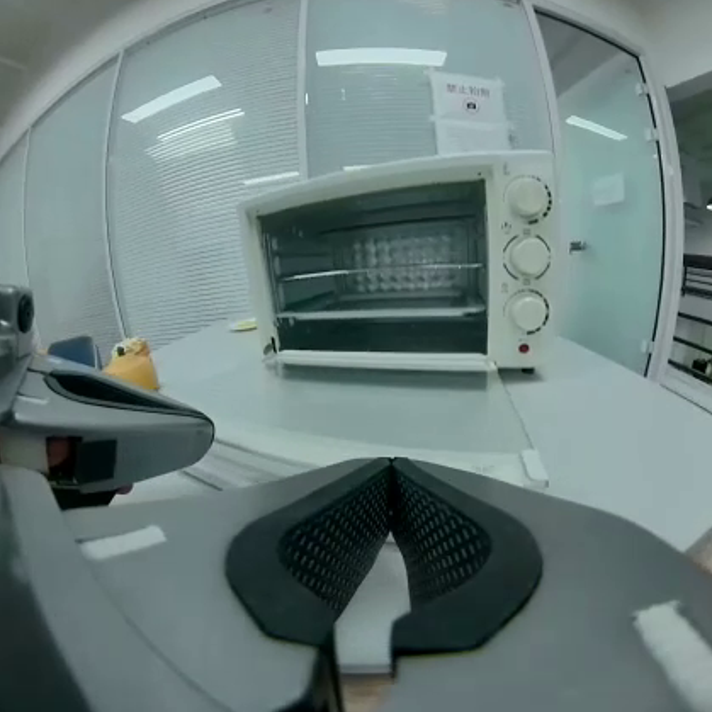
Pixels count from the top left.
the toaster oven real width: 25.0 centimeters
